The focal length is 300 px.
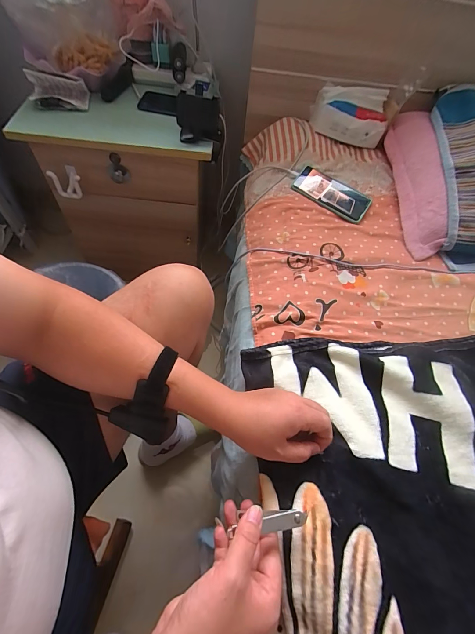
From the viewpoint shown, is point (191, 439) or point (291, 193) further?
point (191, 439)

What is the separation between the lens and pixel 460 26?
62.0cm

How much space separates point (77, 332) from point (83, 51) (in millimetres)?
645

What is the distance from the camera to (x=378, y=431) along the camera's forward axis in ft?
1.212

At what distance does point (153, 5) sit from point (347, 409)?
0.881m

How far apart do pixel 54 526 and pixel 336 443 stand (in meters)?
0.302

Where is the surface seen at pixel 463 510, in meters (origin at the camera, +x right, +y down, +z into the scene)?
(0.250, 0.213, 0.333)

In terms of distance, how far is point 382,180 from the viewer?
68.3cm

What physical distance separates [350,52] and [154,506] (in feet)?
3.740

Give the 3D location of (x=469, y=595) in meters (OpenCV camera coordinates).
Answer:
(0.223, 0.268, 0.290)

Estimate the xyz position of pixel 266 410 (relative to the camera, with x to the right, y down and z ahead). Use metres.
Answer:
(0.033, 0.106, 0.344)

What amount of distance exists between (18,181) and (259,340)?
1028 mm

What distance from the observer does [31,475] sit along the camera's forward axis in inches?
10.70

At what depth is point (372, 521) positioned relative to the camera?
32.1 centimetres

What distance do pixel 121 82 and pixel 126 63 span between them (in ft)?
0.156

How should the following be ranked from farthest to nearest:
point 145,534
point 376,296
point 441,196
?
point 145,534, point 441,196, point 376,296

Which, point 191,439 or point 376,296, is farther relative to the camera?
point 191,439

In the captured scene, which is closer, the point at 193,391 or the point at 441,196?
the point at 193,391

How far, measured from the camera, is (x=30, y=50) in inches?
25.21

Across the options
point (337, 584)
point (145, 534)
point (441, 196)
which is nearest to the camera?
point (337, 584)

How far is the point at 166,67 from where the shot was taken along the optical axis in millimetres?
720

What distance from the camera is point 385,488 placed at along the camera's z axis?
33.5 cm

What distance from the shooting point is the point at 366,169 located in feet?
2.293
